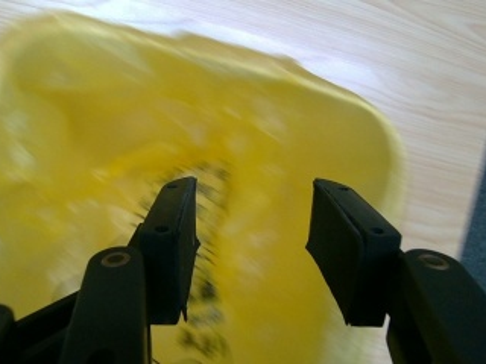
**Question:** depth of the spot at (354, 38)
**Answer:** 27.8 cm

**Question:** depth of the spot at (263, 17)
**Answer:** 26.6 cm

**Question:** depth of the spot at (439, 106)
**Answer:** 29.2 cm

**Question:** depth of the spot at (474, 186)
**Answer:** 30.1 cm

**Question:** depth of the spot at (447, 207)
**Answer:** 29.9 cm

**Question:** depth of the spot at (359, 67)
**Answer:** 28.0 cm

